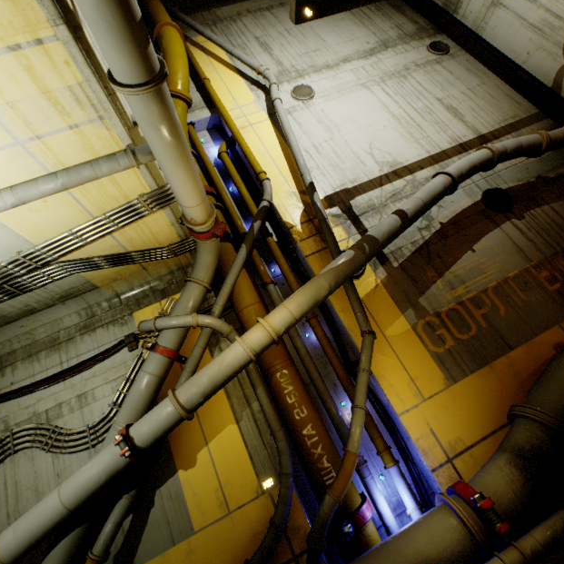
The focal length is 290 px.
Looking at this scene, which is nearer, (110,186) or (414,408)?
(110,186)

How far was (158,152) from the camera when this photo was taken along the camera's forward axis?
389 centimetres

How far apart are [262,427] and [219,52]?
500 inches

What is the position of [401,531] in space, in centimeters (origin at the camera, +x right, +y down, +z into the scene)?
(180, 376, 442)

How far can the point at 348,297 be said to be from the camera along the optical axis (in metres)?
6.55

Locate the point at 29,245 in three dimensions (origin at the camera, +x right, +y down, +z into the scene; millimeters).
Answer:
(-4203, -609, 4822)

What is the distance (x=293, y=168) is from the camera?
850 centimetres

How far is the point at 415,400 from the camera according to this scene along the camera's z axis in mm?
5992

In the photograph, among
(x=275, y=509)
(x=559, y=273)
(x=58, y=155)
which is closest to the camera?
(x=58, y=155)

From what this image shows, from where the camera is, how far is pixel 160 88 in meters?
3.24

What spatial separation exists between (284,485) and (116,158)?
5.93 meters

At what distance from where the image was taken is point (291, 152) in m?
8.19

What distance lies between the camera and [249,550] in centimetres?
506

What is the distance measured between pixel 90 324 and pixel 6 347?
5.83 feet

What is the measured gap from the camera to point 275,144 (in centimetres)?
889

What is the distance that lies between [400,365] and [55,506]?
6376mm

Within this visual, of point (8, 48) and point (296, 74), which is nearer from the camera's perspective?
point (8, 48)

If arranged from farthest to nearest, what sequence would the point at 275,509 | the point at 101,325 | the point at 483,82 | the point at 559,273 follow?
the point at 483,82
the point at 559,273
the point at 101,325
the point at 275,509

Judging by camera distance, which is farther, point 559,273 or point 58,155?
point 559,273

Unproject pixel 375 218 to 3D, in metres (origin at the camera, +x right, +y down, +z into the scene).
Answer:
(2.51, -1.71, 7.79)

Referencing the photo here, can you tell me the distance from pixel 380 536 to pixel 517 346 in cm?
481

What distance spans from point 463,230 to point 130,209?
7830mm

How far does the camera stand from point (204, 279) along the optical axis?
6340 mm
